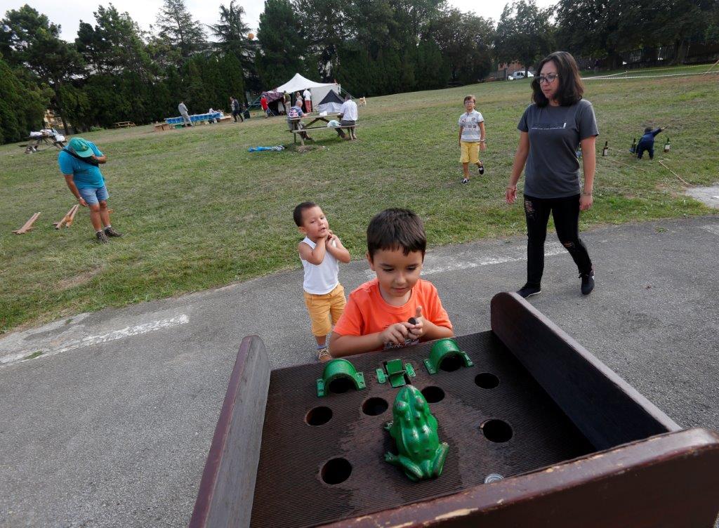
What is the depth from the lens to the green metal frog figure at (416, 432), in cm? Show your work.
Edges: (413, 385), (411, 480)
Real size across the line of sight ≈ 25.8 cm
Size in pixels = sqrt((413 - 411)^2 + (480 - 385)^2) = 95 px
Focal length ≈ 400 px
Depth = focal length * real size / size in pixels = 400 * 25.8 / 95 = 108.6 cm
